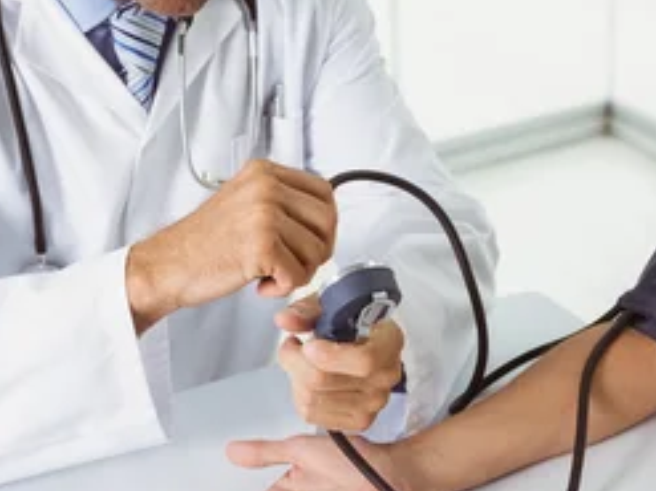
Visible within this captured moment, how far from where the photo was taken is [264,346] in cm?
158

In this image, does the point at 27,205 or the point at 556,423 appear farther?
the point at 27,205

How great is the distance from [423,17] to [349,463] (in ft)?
9.66

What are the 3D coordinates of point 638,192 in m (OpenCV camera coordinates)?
(0.64, -0.11, 3.28)

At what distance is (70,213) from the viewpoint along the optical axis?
4.71 ft

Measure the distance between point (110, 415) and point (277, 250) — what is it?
0.58ft

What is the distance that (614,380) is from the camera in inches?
49.3

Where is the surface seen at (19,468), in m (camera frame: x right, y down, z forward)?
(-0.22, 0.16, 1.17)

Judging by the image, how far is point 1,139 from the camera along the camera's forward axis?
140 cm

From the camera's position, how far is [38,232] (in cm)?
140

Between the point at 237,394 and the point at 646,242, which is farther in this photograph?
the point at 646,242

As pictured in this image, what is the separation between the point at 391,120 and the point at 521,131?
6.51ft

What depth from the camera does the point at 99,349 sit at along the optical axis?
3.87 feet

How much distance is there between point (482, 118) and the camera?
138 inches

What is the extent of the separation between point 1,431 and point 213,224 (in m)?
0.21

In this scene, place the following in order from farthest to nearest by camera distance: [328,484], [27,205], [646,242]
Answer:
[646,242] → [27,205] → [328,484]

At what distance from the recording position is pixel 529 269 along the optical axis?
9.72 feet

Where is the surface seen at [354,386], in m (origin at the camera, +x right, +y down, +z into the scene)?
(0.02, 0.10, 1.17)

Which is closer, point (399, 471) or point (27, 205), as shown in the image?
point (399, 471)

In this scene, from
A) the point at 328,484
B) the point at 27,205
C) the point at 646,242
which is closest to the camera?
the point at 328,484

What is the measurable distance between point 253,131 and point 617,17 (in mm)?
2521

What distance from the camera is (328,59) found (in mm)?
1549

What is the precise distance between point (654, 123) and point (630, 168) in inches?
5.5
